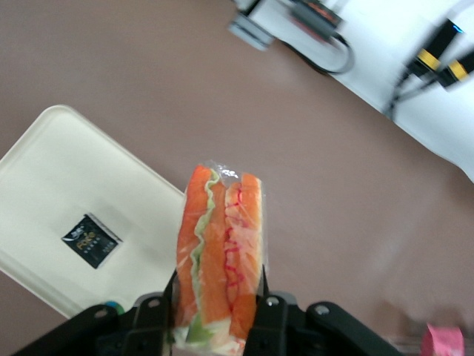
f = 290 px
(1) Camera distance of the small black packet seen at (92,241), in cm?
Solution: 43.9 cm
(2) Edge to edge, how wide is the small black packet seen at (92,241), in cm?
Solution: 6.7 cm
